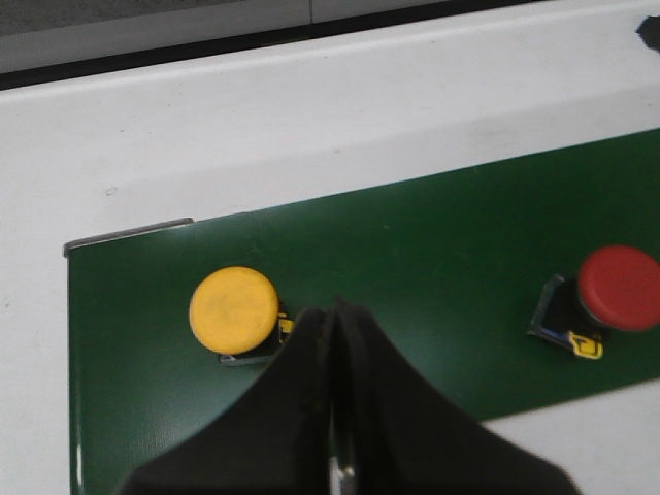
Input: What's the distance from my viewpoint to point (232,420)?
1. 69 mm
2. 363 mm
3. 120 mm
4. 209 mm
Output: 1
Input: Point (535,243) and point (352,479): which one is nearer to the camera?
1. point (535,243)
2. point (352,479)
Output: 2
Input: How far back from the lens is point (319,269)?
1. 303 mm
2. 202 mm
3. 136 mm
4. 91 mm
Output: 1
Input: How far into the scene is point (275,442), counting from the camera?
1. 62 mm
2. 39 mm
3. 99 mm
Output: 1
Input: Give the depth of point (599,153) relative to the camera.
1. 173 mm
2. 327 mm
3. 616 mm
Output: 2
Input: What is the distance between the camera and point (79,84)?
1. 642 mm
2. 440 mm
3. 937 mm
Output: 2
Input: Based on this photo, what's the distance between point (275,442) and point (535,243)?
1. 276 mm
2. 128 mm
Output: 1
Input: How far is point (352,479) to point (79,84)?
1. 446 mm
2. 762 mm
Output: 1
